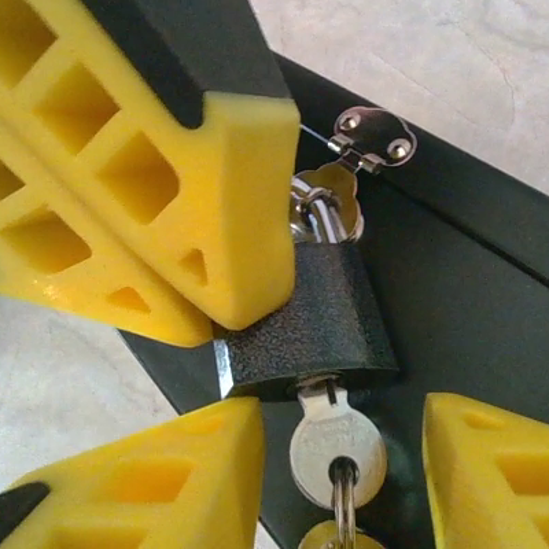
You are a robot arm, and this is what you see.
Query: Pulling a blind down over this picture from the top, which disappears first: the shackle or the key at pixel x=336, y=450? Format: JSON
Result: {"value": "the shackle"}
Query: If a horizontal line swept down the image from its top edge, which would it touch first, the key at pixel x=336, y=450 or the shackle? Format: JSON
Result: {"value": "the shackle"}
